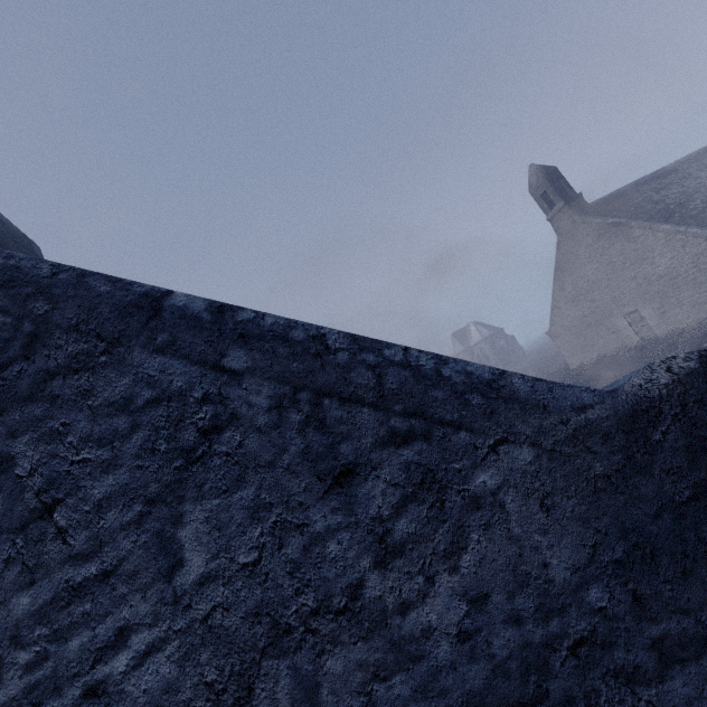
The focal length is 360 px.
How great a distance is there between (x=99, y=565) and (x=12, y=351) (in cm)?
93

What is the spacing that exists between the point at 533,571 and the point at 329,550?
0.74 meters

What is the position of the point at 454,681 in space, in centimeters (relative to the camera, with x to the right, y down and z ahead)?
(35, 113, 122)

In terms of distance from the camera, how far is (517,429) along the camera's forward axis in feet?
4.63

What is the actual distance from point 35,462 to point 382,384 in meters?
1.37

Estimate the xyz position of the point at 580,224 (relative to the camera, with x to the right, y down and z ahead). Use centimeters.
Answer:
(1362, -774, 2166)

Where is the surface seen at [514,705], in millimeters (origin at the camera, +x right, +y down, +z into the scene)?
(544, 1195, 1212)

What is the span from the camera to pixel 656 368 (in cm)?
156

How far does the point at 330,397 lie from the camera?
4.70 feet

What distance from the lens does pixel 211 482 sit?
135 cm

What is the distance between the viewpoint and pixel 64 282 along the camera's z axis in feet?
5.25

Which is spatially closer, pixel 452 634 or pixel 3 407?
pixel 452 634

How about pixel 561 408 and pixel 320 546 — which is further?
pixel 561 408

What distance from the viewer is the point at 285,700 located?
121cm

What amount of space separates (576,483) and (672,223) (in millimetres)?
23405

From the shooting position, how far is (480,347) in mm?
73617

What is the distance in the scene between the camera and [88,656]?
1.22 metres

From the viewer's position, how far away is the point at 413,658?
4.05ft

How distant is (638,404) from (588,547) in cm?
60

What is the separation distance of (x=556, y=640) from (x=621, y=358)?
77.4ft

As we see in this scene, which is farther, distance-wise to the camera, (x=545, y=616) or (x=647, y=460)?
(x=647, y=460)
